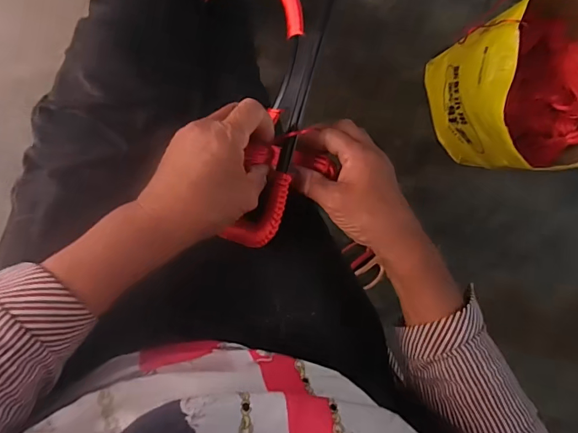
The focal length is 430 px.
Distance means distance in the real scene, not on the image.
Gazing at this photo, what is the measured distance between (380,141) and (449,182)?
15.3 centimetres

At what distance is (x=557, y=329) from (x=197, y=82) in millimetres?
939

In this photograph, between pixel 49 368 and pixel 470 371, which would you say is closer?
pixel 49 368

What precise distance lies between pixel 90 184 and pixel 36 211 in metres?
0.045

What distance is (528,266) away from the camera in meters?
0.836

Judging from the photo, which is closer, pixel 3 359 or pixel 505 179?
pixel 3 359

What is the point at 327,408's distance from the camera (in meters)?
0.297

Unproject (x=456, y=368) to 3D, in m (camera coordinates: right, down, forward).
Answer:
(0.137, 0.120, 0.354)

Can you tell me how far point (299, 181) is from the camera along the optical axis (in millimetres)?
384

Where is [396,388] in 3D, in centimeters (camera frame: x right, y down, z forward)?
(10.4, 16.0, 42.3)

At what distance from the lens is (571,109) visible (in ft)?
1.917

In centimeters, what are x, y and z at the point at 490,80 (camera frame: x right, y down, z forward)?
(26.8, -18.1, 53.6)

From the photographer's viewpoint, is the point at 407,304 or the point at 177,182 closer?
the point at 177,182

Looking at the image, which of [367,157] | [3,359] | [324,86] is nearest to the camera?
[3,359]

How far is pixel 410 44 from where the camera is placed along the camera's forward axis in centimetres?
74.2

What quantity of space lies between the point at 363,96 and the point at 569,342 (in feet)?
2.325

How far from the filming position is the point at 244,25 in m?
0.580

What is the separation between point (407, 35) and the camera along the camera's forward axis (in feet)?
2.417

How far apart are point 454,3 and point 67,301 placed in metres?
0.760

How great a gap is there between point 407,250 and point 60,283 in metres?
0.257

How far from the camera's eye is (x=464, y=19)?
0.734 m

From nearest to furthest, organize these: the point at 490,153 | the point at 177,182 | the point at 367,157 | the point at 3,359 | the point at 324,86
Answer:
the point at 3,359, the point at 177,182, the point at 367,157, the point at 490,153, the point at 324,86

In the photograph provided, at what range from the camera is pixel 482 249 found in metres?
0.763
